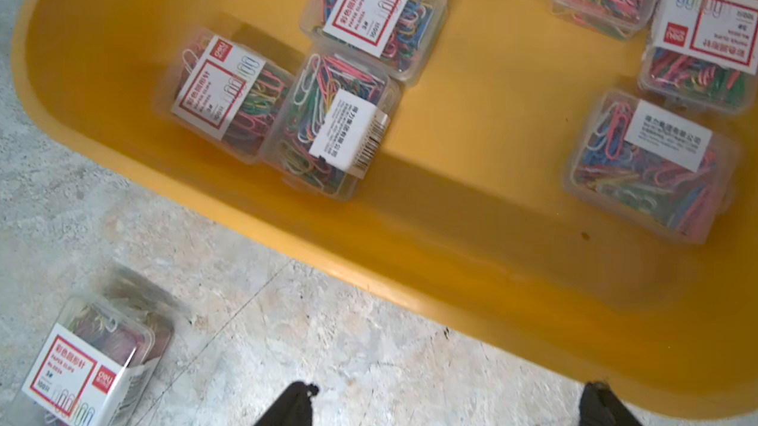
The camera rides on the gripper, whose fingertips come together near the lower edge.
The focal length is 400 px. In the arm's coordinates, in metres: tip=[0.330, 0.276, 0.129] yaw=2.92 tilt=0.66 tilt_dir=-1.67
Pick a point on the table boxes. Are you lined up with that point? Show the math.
Table boxes: at (92, 369)
Where the gripper would land, going straight down: (463, 327)
Gap right in the image ≈ -0.190 m
Gap up in the image ≈ -0.020 m
Image right, in the arm's axes = (cos(yaw), sin(yaw)) = (cos(2.92), sin(2.92)) = (-0.976, 0.220)
Image up, in the arm's axes = (-sin(yaw), cos(yaw)) = (-0.220, -0.976)
Move = gap right * image right + gap up * image up = -0.190 * (-0.976, 0.220) + (-0.020) * (-0.220, -0.976) = (0.190, -0.022) m
Target = tip + move = (0.330, 0.276) + (0.190, -0.022) = (0.520, 0.254) m
Distance to move = sqrt(0.190^2 + (-0.022)^2) = 0.191 m
Lined up (within 0.02 m)? 0.191 >= 0.02, so no
